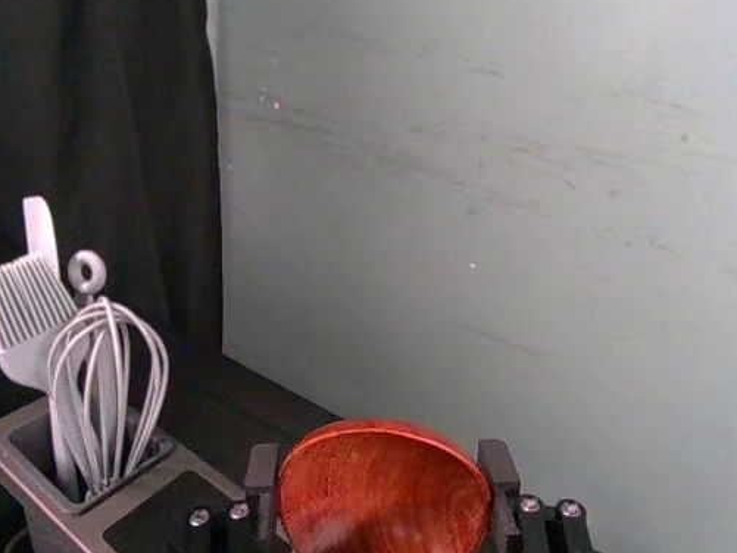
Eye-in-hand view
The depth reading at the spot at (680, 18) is 532 mm.
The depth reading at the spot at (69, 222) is 811 mm.
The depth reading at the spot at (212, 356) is 583 mm.
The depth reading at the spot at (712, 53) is 531 mm.
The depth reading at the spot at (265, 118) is 814 mm.
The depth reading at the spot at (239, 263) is 954 mm.
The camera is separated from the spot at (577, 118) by 610 mm.
